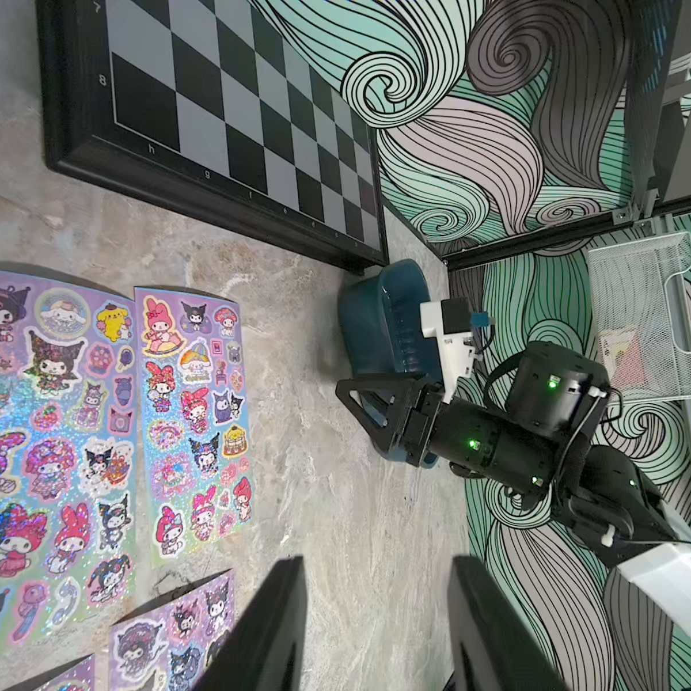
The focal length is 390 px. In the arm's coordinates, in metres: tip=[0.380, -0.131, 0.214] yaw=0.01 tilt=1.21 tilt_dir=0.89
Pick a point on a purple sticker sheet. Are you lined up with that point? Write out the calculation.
Purple sticker sheet: at (30, 557)
Going straight down, the gripper lands at: (28, 534)
Gap right in the picture ≈ 0.003 m
Gap up in the picture ≈ -0.010 m
Picture right, in the arm's axes = (cos(yaw), sin(yaw)) = (cos(0.01), sin(0.01)) = (1.000, 0.010)
Picture up, in the arm's axes = (-sin(yaw), cos(yaw)) = (-0.010, 1.000)
Move = gap right × picture right + gap up × picture up = 0.003 × (1.000, 0.010) + (-0.010) × (-0.010, 1.000) = (0.003, -0.010) m
Goal = tip + move = (0.380, -0.131) + (0.003, -0.010) = (0.383, -0.141) m
Length of the move = √(0.003² + (-0.010)²) = 0.010 m
Lined up (within 0.02 m)? 0.010 < 0.02, so yes
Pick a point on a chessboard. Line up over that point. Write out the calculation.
Chessboard: at (192, 116)
Going straight down, the gripper lands at: (28, 534)
Gap right in the picture ≈ 0.016 m
Gap up in the picture ≈ 0.249 m
Picture right, in the arm's axes = (cos(yaw), sin(yaw)) = (cos(0.01), sin(0.01)) = (1.000, 0.010)
Picture up, in the arm's axes = (-sin(yaw), cos(yaw)) = (-0.010, 1.000)
Move = gap right × picture right + gap up × picture up = 0.016 × (1.000, 0.010) + 0.249 × (-0.010, 1.000) = (0.014, 0.249) m
Goal = tip + move = (0.380, -0.131) + (0.014, 0.249) = (0.394, 0.118) m
Length of the move = √(0.014² + 0.249²) = 0.249 m
Already lined up (within 0.02 m)? 0.249 ≥ 0.02, so no
